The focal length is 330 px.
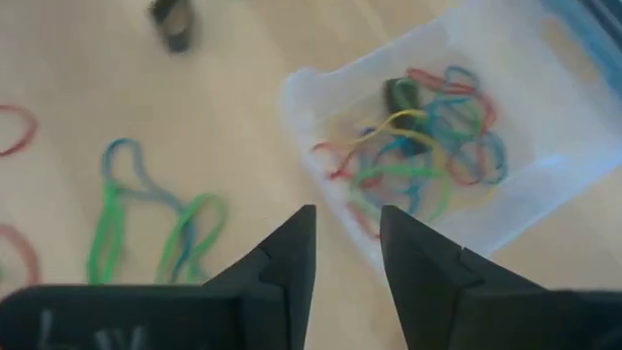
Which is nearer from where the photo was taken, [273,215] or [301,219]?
[301,219]

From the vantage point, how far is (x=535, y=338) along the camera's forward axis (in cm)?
4.2

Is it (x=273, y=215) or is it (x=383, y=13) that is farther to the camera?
(x=383, y=13)

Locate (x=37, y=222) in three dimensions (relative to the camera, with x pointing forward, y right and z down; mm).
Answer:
(235, -197, 34)

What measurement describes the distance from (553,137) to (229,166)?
268 mm

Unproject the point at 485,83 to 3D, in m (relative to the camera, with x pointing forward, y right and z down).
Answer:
(0.280, 0.150, -0.079)

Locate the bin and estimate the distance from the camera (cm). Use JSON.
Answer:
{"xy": [557, 83], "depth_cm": 28.3}

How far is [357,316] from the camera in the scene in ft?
0.766

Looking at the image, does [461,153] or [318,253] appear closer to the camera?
[318,253]

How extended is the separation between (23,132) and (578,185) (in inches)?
17.24

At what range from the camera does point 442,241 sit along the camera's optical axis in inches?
3.16

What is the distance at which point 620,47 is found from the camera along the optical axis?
287 millimetres

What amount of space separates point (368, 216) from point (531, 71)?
0.647 ft

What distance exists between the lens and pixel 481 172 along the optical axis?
261mm

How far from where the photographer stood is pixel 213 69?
27.0 cm

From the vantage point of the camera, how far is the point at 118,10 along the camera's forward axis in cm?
27.6

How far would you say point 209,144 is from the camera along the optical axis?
25.5cm

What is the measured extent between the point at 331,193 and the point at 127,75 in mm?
189
